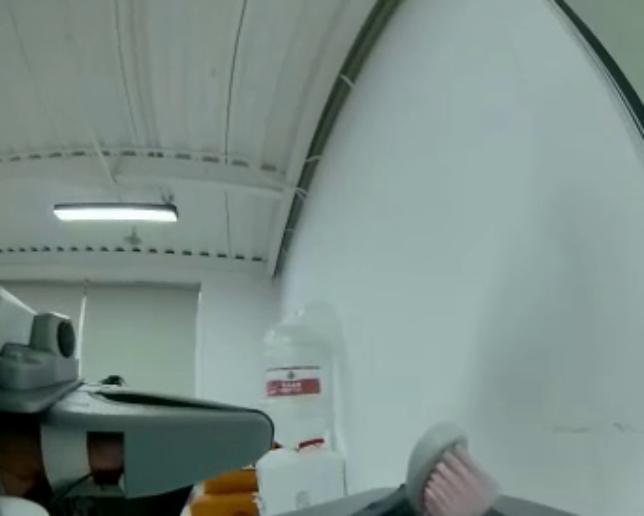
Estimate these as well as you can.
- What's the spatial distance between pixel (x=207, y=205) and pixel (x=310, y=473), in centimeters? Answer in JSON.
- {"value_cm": 301.3}
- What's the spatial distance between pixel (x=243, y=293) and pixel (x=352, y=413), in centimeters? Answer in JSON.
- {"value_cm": 372.9}
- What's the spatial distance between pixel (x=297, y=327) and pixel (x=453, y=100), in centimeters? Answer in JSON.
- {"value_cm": 89.2}
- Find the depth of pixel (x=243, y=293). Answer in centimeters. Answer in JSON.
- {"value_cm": 433.9}
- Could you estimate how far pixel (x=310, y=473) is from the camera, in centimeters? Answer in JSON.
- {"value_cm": 81.2}
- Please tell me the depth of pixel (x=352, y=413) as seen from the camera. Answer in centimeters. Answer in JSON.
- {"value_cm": 82.0}
